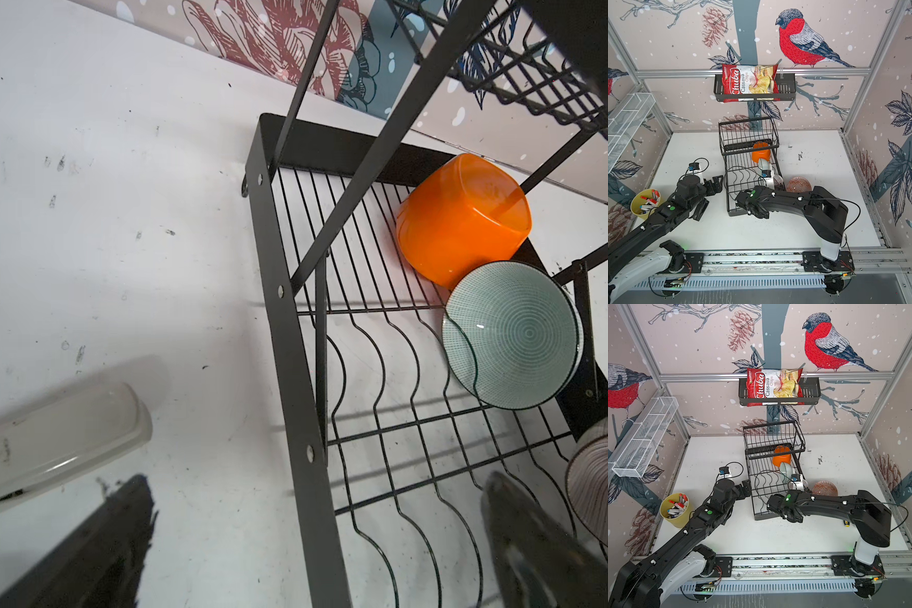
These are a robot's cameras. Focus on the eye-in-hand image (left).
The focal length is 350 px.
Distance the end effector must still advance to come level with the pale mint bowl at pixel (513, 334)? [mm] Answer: about 190 mm
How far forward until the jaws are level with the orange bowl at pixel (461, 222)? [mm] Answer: about 233 mm
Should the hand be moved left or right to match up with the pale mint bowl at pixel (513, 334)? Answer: right
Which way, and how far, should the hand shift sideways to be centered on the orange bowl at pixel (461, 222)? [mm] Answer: right 131 mm
